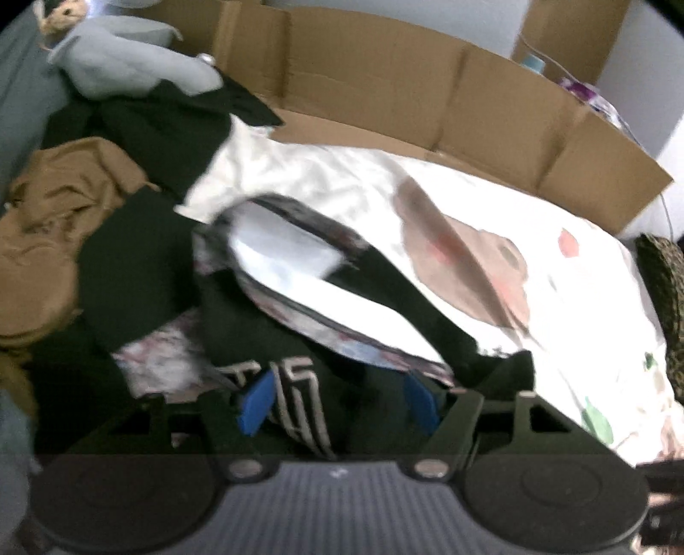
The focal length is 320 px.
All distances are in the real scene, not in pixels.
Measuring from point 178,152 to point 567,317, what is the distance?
18.62 inches

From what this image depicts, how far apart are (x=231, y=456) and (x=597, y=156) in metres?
0.608

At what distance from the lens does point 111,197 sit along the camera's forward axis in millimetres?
225

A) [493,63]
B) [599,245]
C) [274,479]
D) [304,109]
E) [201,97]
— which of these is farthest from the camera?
[304,109]

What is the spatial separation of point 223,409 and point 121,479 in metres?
0.042

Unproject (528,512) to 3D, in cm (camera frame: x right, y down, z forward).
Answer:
(3.5, 4.0, 4.1)

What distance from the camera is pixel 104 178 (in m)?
0.223

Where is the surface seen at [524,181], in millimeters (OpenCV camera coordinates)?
(325, -208, 476)

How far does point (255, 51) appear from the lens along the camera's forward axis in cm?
41.2

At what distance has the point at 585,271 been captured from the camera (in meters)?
0.370

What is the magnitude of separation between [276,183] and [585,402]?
0.419m

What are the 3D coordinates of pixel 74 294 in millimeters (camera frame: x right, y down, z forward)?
(-209, -3, 184)

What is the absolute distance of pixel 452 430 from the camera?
0.241 ft

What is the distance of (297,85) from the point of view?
18.36 inches

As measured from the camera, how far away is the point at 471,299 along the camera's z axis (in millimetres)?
301

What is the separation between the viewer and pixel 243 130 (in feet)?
1.109

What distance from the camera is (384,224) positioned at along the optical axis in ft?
1.102

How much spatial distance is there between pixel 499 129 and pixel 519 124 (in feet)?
0.123

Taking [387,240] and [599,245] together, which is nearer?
[387,240]

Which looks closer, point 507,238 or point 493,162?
point 507,238

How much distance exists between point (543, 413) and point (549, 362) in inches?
9.80

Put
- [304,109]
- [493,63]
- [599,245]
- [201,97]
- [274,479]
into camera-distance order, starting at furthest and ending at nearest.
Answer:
[304,109], [599,245], [493,63], [201,97], [274,479]
